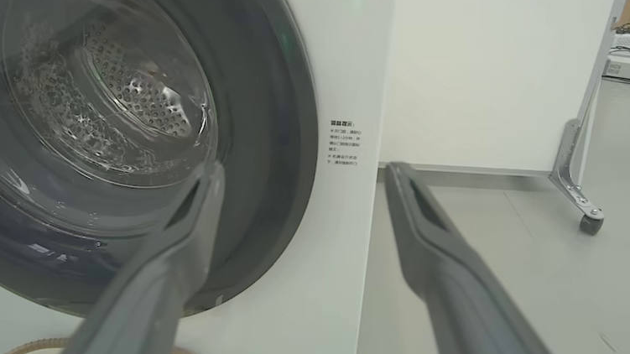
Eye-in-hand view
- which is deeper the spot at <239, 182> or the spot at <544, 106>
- The spot at <544, 106>.
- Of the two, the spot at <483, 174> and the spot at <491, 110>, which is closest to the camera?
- The spot at <491, 110>.
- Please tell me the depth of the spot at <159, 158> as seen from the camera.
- 435 mm.
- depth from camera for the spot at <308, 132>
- 324 mm.
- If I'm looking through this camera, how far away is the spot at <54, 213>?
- 443 mm.
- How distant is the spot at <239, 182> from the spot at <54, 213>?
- 242 mm.
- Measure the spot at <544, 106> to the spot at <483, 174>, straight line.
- 277 mm.
